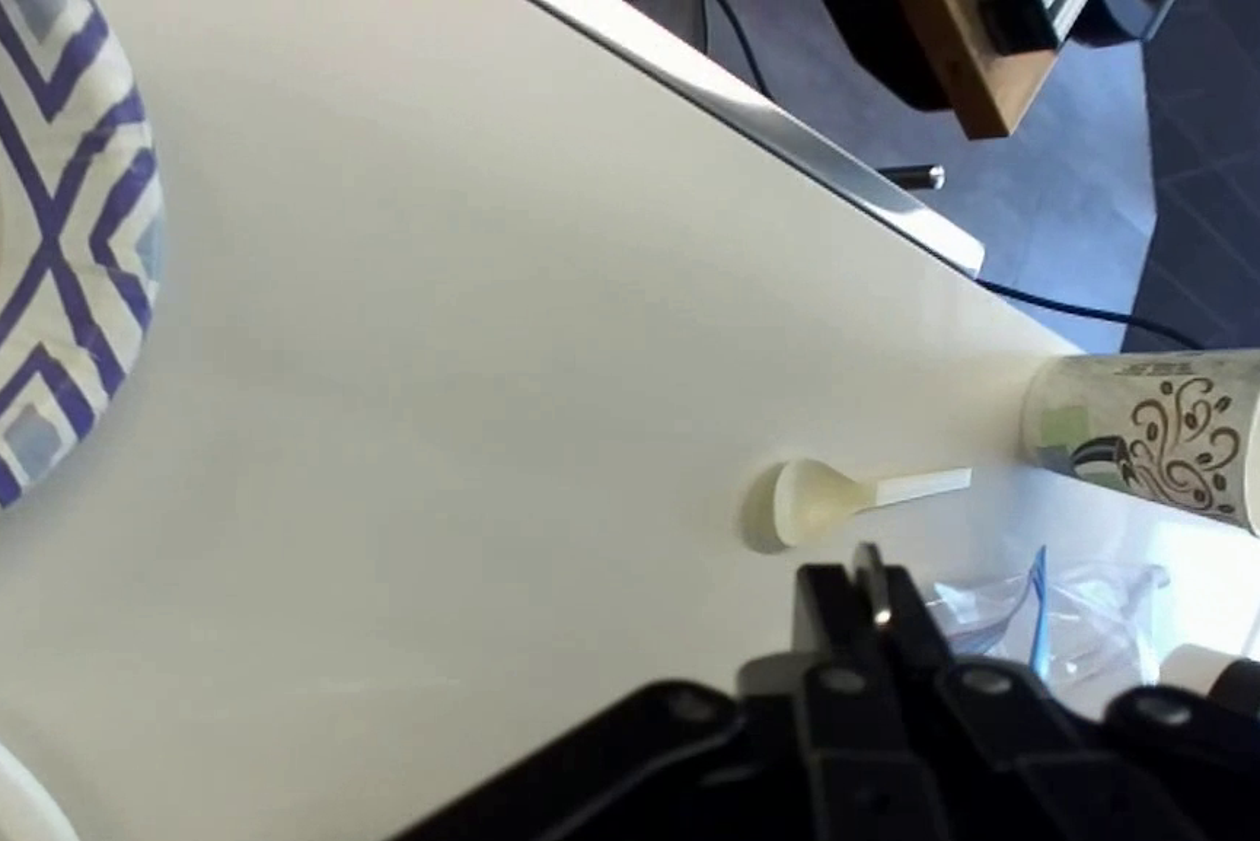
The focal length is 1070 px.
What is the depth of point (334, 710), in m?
0.321
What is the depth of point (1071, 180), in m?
2.047
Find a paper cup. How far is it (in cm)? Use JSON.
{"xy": [1192, 432], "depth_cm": 46.1}
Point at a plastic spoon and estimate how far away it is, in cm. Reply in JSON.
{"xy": [823, 497], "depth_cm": 43.3}
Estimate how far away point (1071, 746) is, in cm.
11.0
